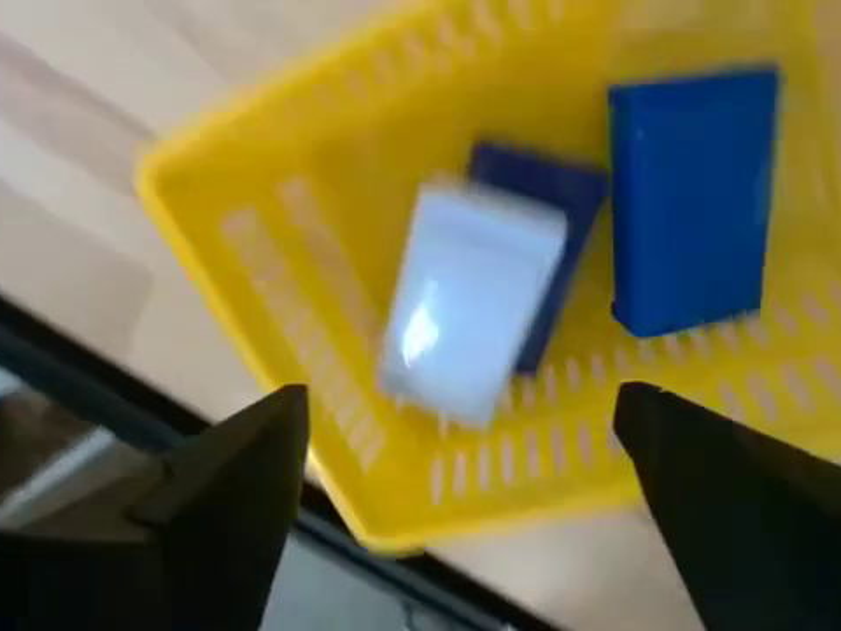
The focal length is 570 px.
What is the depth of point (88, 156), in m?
0.180
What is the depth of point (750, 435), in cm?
8.1
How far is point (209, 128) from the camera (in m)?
0.108
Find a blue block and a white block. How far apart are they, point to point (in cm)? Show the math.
Blue block: pixel (689, 193), depth ≈ 13.0 cm
White block: pixel (466, 300), depth ≈ 13.0 cm
Difference in the image plane ≈ 5.7 cm
Depth difference = 13.0 − 13.0 = 0.0 cm
Distance = √(difference in the image plane² + depth difference²) = √(5.7² + 0.0²) = 5.7 cm
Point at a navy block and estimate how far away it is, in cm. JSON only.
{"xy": [570, 186], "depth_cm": 14.0}
